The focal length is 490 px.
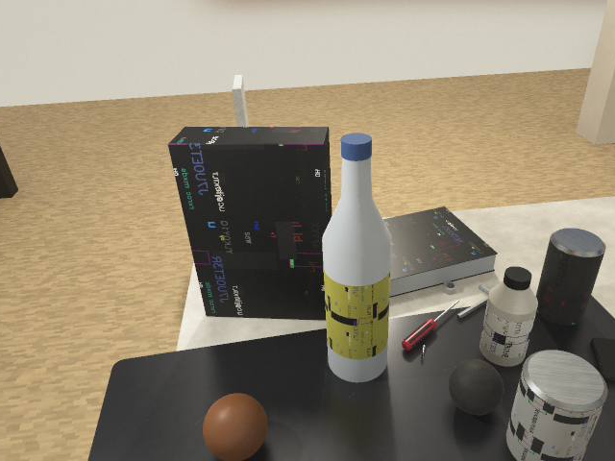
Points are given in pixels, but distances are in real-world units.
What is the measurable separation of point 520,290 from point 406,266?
0.676 ft

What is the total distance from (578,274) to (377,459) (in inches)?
13.46

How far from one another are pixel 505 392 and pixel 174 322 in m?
1.660

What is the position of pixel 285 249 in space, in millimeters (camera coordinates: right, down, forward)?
(-28, 24, 635)

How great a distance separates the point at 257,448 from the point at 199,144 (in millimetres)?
337

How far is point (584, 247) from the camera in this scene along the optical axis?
1.959 ft

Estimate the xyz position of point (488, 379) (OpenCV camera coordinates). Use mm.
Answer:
(195, 161, 514)

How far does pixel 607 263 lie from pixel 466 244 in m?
0.231

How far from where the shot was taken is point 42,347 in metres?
1.948

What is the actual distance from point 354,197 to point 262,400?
274 mm

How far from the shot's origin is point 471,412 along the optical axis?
0.523 meters

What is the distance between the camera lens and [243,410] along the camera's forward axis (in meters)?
0.495

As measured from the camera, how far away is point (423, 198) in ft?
9.157

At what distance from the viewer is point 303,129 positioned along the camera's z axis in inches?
23.43

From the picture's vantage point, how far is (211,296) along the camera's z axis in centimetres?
69.4

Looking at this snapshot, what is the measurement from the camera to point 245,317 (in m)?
0.708

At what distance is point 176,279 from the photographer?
2266 millimetres

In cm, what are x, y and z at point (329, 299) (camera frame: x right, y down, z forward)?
(2.5, 7.8, 55.0)
